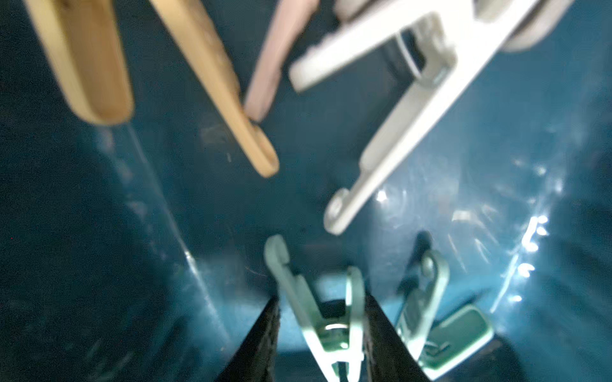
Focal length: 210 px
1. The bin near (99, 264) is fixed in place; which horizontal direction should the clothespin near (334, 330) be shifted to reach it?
left
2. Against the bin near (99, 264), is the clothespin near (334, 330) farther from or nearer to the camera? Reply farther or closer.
farther
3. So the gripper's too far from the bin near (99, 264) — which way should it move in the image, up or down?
up
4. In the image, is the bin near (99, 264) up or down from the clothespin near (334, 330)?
up
